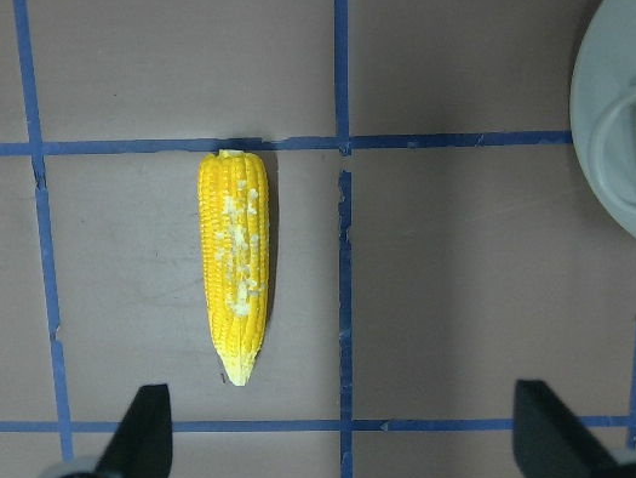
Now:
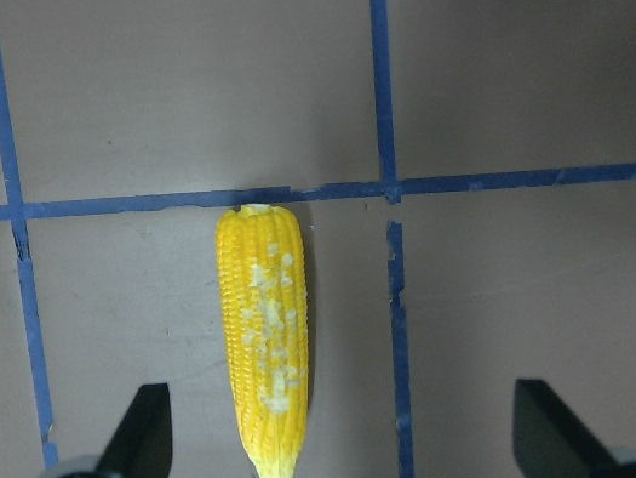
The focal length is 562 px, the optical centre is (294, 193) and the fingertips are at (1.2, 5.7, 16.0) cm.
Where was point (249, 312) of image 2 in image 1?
[221, 234]
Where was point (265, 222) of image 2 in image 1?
[237, 163]
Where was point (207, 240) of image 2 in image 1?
[192, 179]
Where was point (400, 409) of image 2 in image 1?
[343, 324]
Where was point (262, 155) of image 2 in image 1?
[239, 111]
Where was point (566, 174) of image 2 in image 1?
[486, 137]
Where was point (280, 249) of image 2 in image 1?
[247, 185]
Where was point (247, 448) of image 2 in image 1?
[216, 345]
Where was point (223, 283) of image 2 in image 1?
[202, 211]
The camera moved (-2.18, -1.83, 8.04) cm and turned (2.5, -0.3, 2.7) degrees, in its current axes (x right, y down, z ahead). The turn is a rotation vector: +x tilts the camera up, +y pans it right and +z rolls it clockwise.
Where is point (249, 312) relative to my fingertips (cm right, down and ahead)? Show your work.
Match in image 1: (221, 234)
Lens distortion: small
Without the rotation = (221, 234) rotated by (-2.5, 0.3, -2.7) degrees = (226, 262)
Parallax in y = 262 − 312 = -50 px
Pixels from centre = 262 − 193 = 69 px
Depth = (focal length × move down − pixels from centre × move ahead) / parallax = (562 × (-1.83) − 69 × 8.04) / (-50) = (-1028.46 − 554.76) / (-50) = -1583.22 / (-50) = 31.7 cm
Right of the camera = (x − centre x) × depth / focal length = (249 − 294) × 31.7 / 562 = -2.5 cm
Down from the camera = (y − centre y) × depth / focal length = (312 − 193) × 31.7 / 562 = 6.7 cm
Offset = (right, down, depth) − fingertips = (-2.5, 6.7, 31.7) − (1.2, 5.7, 16.0) = (-3.7, 1.0, 15.7) cm
Would the fingertips close on that exact spot? no
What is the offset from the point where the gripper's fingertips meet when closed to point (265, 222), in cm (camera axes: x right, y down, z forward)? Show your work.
Match in image 1: (237, 163)
Lens distortion: small
Without the rotation = (237, 163) rotated by (-2.5, 0.3, -2.7) degrees = (239, 190)
Parallax in y = 190 − 222 = -32 px
Pixels from centre = 190 − 193 = -3 px
Depth = (focal length × move down − pixels from centre × move ahead) / parallax = (562 × (-1.83) − (-3) × 8.04) / (-32) = (-1028.46 − (-24.12)) / (-32) = -1004.34 / (-32) = 31.4 cm
Right of the camera = (x − centre x) × depth / focal length = (265 − 294) × 31.4 / 562 = -1.6 cm
Down from the camera = (y − centre y) × depth / focal length = (222 − 193) × 31.4 / 562 = 1.6 cm
Offset = (right, down, depth) − fingertips = (-1.6, 1.6, 31.4) − (1.2, 5.7, 16.0) = (-2.8, -4.1, 15.4) cm
Would the fingertips close on that exact spot? no
